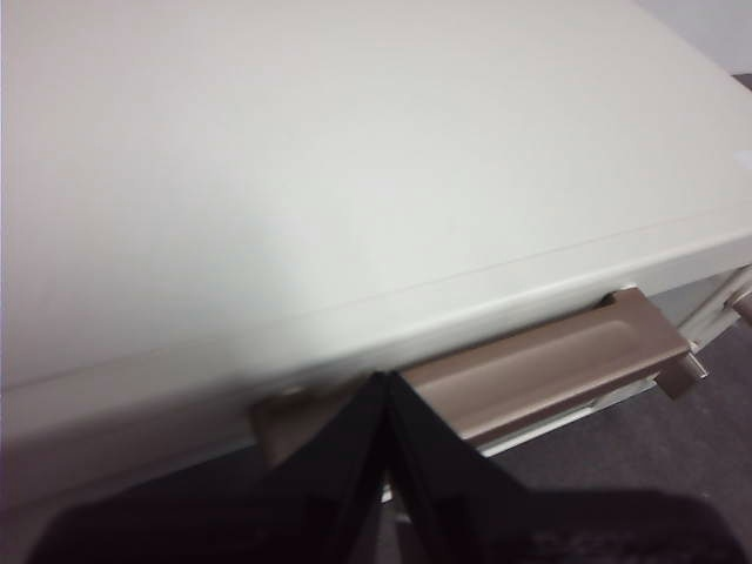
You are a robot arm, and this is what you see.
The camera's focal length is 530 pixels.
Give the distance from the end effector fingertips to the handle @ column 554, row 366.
5.7 centimeters

